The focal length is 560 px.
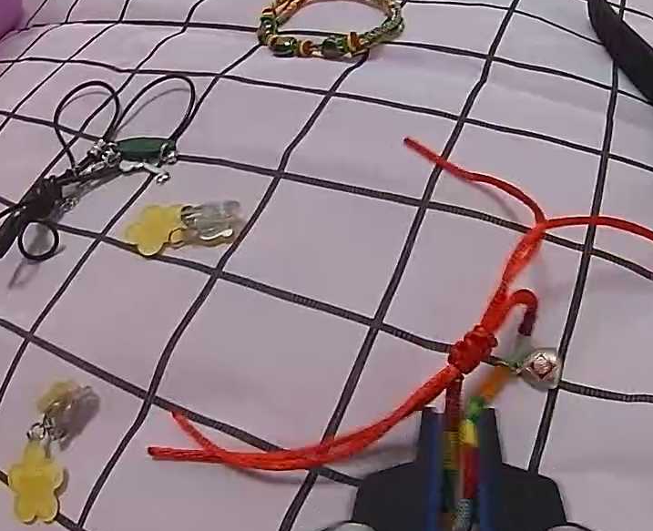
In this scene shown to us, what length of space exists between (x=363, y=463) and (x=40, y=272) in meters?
0.121

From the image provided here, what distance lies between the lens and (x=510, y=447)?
0.111 m

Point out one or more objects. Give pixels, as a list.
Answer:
- red cord bracelet (355, 442)

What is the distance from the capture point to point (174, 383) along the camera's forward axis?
135mm

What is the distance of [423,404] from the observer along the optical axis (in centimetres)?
11.8

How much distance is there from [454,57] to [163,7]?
0.152 metres

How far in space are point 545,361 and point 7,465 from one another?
14.4cm

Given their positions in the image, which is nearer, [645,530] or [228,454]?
[645,530]

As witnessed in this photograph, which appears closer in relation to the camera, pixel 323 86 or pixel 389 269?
pixel 389 269

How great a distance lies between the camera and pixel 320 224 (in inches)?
6.22

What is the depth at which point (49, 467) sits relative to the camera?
0.126 meters

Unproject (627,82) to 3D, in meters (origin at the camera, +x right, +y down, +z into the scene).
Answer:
(0.109, -0.071, 0.180)

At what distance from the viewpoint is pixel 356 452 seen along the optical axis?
0.381ft

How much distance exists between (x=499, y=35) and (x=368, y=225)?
0.359 feet

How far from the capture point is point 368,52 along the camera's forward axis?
20.6 centimetres

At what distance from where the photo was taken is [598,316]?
12.7 centimetres

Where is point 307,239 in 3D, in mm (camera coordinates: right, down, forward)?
(-5, -7, 156)

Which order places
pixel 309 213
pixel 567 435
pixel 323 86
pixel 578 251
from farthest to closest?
pixel 323 86 > pixel 309 213 > pixel 578 251 > pixel 567 435
